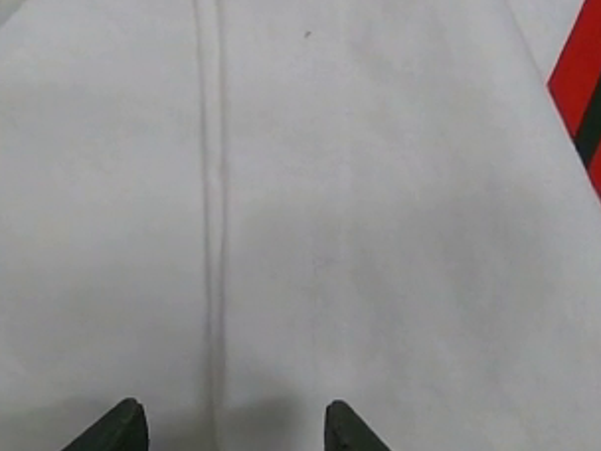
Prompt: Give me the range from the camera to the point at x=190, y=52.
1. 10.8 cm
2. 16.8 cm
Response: 2

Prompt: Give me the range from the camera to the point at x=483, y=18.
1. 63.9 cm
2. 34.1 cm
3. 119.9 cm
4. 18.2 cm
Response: 4

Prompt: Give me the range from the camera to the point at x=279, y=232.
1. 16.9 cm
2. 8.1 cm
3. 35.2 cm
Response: 1

